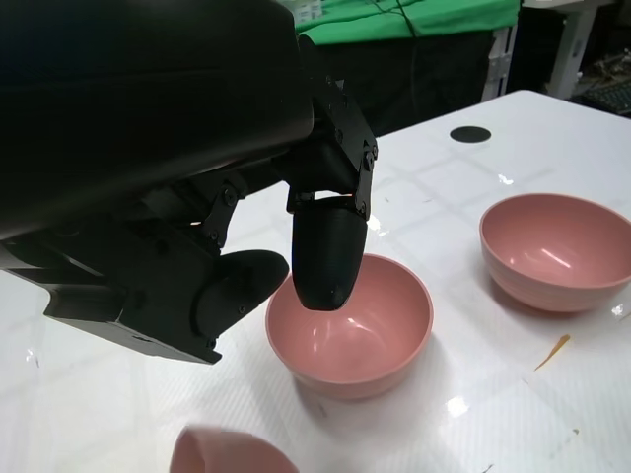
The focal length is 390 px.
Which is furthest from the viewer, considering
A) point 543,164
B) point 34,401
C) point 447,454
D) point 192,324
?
point 543,164

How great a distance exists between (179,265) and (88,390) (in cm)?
30.2

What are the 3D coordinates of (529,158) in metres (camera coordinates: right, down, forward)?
(0.277, -0.104, 0.515)

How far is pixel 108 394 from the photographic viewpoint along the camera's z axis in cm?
31.5

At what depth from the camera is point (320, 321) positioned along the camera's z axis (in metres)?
0.324

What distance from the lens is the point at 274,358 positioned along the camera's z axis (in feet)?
1.060

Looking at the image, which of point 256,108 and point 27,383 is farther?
point 27,383

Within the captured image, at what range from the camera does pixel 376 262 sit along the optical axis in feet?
1.039

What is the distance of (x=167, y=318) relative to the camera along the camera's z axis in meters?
0.092

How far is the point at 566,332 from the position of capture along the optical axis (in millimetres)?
307

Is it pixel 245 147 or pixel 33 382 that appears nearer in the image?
pixel 245 147

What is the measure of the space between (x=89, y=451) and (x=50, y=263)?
11.05 inches

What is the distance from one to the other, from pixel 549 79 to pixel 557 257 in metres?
1.226

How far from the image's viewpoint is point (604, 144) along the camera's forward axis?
1.696ft

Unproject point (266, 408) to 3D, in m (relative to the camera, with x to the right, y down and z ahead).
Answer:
(-0.040, 0.128, 0.289)

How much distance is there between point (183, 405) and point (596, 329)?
328mm

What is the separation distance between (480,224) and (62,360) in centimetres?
38.9

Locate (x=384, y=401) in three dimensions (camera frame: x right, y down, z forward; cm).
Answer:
(4.6, 12.0, 28.2)

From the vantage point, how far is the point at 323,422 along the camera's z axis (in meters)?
0.276

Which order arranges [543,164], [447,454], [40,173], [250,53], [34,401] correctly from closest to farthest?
[40,173], [250,53], [447,454], [34,401], [543,164]

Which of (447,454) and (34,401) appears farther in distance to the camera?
(34,401)

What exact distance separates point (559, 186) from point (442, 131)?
20.4 centimetres

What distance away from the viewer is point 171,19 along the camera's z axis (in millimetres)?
61
